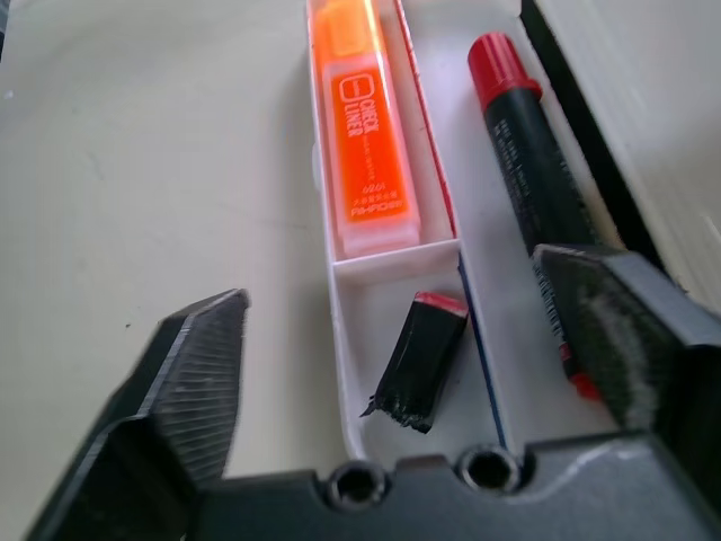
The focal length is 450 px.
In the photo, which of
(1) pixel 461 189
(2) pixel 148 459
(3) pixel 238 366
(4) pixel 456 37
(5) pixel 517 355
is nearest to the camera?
(2) pixel 148 459

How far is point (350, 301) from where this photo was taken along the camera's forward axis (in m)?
0.130

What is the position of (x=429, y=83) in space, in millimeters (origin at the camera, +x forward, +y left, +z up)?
(164, -28, 69)

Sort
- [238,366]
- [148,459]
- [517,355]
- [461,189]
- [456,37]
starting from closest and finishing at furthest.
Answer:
[148,459], [238,366], [517,355], [461,189], [456,37]

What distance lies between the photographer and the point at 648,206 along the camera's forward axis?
123 mm

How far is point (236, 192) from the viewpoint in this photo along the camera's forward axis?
0.520 ft

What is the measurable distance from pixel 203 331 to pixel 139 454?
0.023 m

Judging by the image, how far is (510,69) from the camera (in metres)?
0.144

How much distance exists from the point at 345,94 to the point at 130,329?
10.5cm

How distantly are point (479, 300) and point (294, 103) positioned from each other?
104mm

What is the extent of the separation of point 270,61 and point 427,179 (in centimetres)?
9.0

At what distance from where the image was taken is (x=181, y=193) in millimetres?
162

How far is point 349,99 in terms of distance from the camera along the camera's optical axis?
0.490 feet

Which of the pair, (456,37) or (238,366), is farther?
(456,37)

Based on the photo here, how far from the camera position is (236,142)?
168 mm

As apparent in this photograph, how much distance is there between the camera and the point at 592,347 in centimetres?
8.2

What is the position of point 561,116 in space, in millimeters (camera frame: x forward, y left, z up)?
(149, -70, 52)

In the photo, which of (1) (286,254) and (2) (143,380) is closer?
(2) (143,380)

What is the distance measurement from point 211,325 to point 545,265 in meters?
0.071

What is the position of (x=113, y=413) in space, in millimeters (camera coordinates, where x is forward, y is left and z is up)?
(61, 33, -20)

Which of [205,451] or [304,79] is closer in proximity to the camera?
[205,451]

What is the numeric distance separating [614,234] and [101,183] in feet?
0.586

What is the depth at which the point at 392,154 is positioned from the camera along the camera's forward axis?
138 mm
